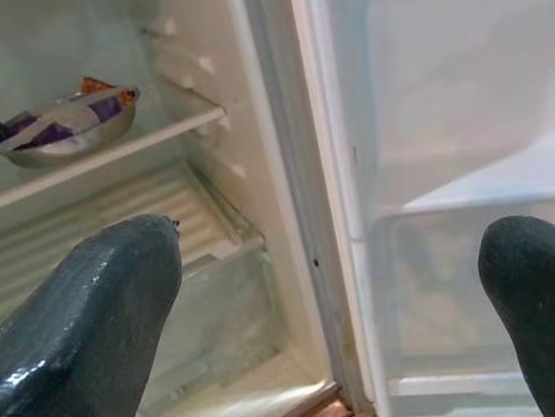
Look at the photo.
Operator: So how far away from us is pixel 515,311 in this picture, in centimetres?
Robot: Estimated at 8.8 cm.
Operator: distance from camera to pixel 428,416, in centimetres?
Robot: Pixel 428,416 sits about 53.2 cm away.
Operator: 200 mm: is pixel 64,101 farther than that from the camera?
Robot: Yes
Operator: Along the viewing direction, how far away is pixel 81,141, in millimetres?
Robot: The camera is 491 mm from pixel 81,141.
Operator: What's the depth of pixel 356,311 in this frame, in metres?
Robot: Depth: 0.455 m.
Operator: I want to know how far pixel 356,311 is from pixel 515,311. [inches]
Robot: My estimate is 14.8 in.
